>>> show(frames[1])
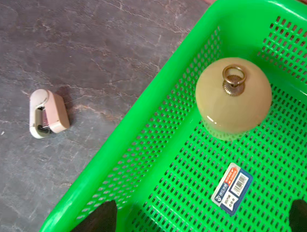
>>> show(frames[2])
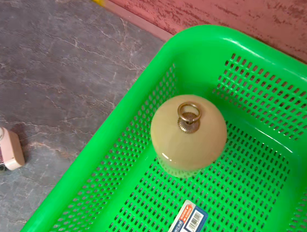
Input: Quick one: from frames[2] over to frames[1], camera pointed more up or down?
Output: Down
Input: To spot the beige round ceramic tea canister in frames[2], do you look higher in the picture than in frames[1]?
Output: No
